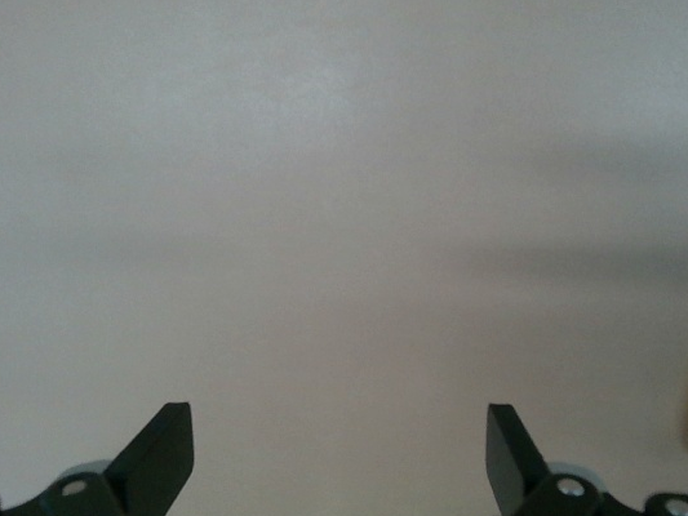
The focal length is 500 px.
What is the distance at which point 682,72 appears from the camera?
0.41 meters

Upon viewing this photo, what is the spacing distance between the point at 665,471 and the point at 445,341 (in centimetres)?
26.2

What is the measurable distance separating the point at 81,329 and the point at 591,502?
61.4 centimetres

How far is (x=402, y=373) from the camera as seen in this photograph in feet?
1.73

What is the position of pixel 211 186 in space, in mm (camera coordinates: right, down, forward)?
(-136, -74, 520)

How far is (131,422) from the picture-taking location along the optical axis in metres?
0.62

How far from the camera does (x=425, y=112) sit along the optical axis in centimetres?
45.8

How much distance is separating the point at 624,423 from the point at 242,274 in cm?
42.2

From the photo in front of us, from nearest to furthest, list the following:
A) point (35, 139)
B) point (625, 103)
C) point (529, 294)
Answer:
point (625, 103) → point (529, 294) → point (35, 139)

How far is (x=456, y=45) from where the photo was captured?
438mm

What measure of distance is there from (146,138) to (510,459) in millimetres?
499

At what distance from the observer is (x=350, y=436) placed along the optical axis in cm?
56.1

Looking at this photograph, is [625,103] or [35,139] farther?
[35,139]

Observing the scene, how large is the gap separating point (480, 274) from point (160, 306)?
0.35 meters

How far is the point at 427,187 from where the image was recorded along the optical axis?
0.47m

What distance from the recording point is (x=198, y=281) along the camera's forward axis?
55.1 cm

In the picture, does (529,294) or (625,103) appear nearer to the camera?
(625,103)

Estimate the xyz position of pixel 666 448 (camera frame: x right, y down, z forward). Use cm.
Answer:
(32.7, 19.3, 48.9)

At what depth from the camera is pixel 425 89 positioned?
1.486 ft

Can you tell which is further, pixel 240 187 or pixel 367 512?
pixel 367 512

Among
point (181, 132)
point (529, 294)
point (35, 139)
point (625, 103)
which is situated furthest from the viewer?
point (35, 139)

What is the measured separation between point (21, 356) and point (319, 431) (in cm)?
37.6

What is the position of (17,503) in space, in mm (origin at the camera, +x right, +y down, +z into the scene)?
(-431, 325, 689)
